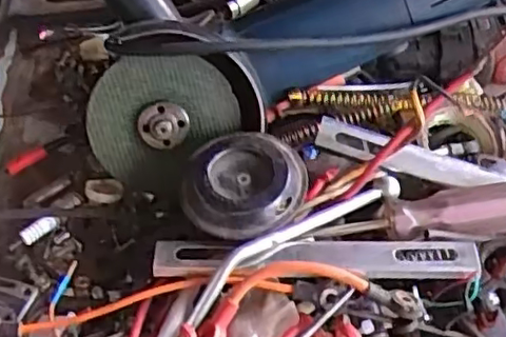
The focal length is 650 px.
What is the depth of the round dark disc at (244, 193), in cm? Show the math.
Edge pixels: (180, 186), (307, 186)
Real span ≈ 6.9 cm
Span in pixels = 307 − 180 = 127 px
Distance = focal length × real span / span in pixels = 650 × 6.9 / 127 = 35.3 cm
